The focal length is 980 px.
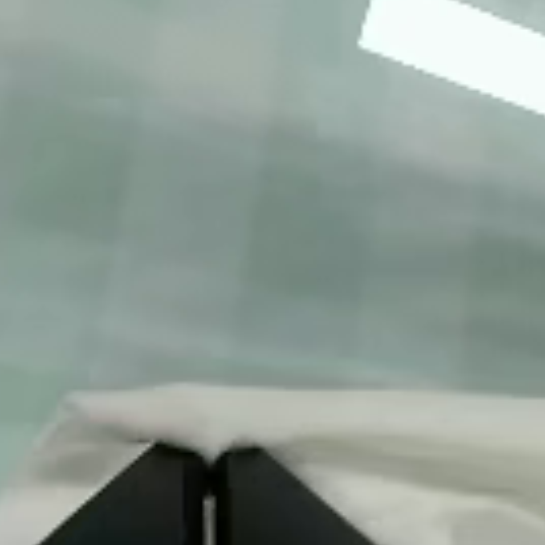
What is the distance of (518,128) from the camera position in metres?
0.352

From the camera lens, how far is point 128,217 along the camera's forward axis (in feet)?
0.919

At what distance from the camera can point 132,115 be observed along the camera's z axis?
0.289 meters

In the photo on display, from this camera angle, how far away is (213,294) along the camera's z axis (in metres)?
0.285

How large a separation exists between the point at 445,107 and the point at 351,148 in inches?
1.69

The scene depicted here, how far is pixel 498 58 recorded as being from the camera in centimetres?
35.4

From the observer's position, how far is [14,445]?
0.820ft

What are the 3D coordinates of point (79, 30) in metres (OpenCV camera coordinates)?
(-0.057, -0.072, 0.290)

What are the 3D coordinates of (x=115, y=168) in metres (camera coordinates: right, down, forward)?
(-0.045, -0.030, 0.283)

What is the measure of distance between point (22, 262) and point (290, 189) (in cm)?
8.8

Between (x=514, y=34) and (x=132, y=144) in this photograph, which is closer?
(x=132, y=144)

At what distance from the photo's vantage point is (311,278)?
30.0cm

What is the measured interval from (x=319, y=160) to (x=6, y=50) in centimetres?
10.1

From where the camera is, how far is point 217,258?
289 millimetres

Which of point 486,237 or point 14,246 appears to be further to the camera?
point 486,237

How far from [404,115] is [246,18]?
6.2cm

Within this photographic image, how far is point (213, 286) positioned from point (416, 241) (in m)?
0.074

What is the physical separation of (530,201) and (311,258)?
91 mm

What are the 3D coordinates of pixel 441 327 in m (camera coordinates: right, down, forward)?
(0.054, 0.018, 0.316)

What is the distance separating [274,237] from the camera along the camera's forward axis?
0.299 meters
